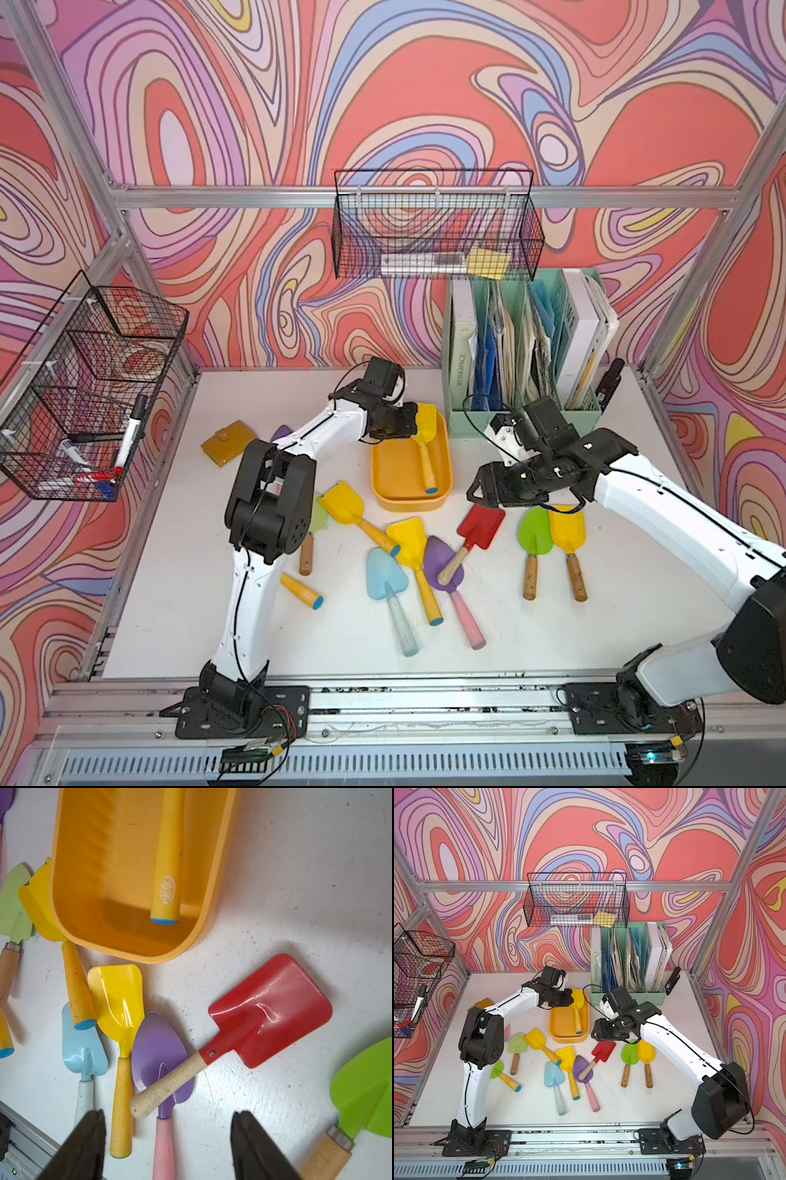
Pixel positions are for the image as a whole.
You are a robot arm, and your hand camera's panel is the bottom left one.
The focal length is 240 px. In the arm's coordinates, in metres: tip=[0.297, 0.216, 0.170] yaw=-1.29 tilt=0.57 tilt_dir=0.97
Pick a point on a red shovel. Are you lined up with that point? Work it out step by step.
Red shovel: pixel (270, 1010)
Where the gripper would land: (235, 1038)
Offset right in the image ~ 0.032 m
Offset up in the image ~ 0.027 m
Image right, in the arm's axes = (cos(yaw), sin(yaw)) = (cos(-1.29), sin(-1.29)) = (0.277, -0.961)
Image up, in the arm's axes = (-sin(yaw), cos(yaw)) = (0.961, 0.277)
Move = offset right * image right + offset up * image up = 0.032 * (0.277, -0.961) + 0.027 * (0.961, 0.277) = (0.035, -0.023) m
New position = tip + move = (0.297, 0.216) + (0.035, -0.023) = (0.332, 0.193) m
Length of the move = sqrt(0.035**2 + (-0.023)**2) = 0.042 m
Lined up (within 0.02 m)? 0.042 >= 0.02, so no
